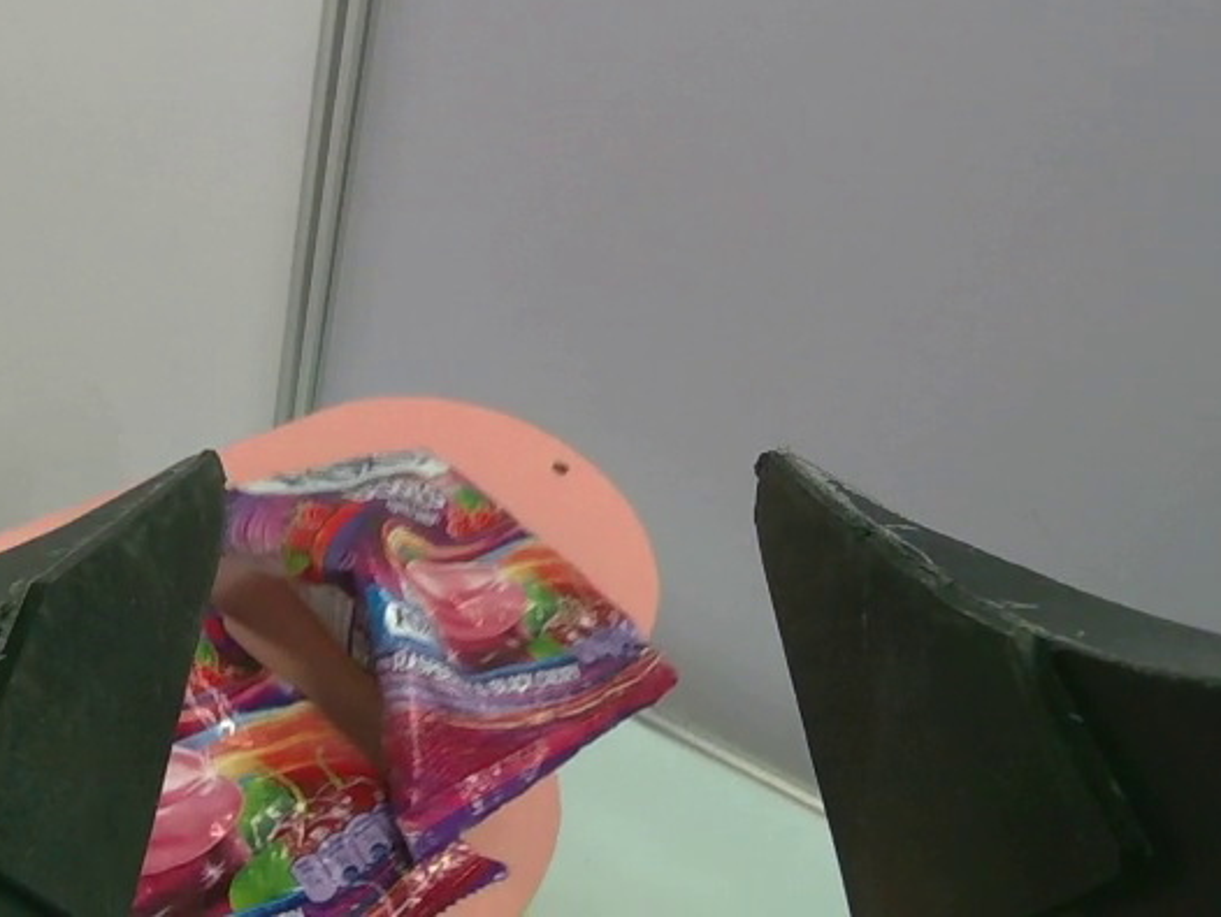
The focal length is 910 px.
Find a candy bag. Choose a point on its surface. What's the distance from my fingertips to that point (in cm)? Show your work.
Where the fingertips would meet: pixel (486, 475), depth: about 14.9 cm
Candy bag: pixel (507, 662), depth: about 28.9 cm
Ahead = object depth - fingertip depth = 28.9 - 14.9 = 14.0 cm
Right of the fingertips: about 0.5 cm
Down from the fingertips: about 7.7 cm
Straight-line distance = sqrt(ahead^2 + right^2 + down^2) = sqrt(14.0^2 + 0.5^2 + 7.7^2) = 16.0 cm
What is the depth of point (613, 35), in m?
0.63
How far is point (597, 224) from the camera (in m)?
0.69
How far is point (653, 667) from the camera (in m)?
0.33
